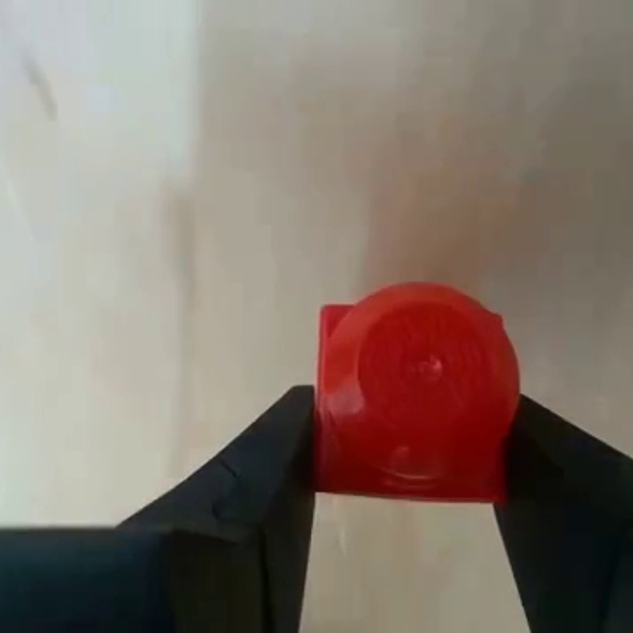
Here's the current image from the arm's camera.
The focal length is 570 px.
the small red block z-depth: 3.1 inches
the small red block grasp width: 1.2 inches
